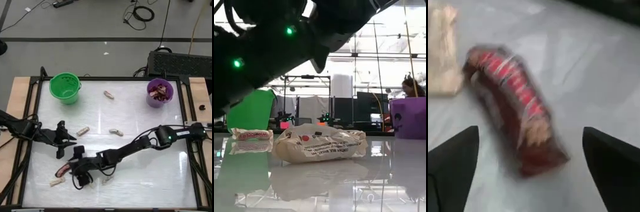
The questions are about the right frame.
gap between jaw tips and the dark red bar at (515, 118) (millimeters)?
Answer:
13 millimeters
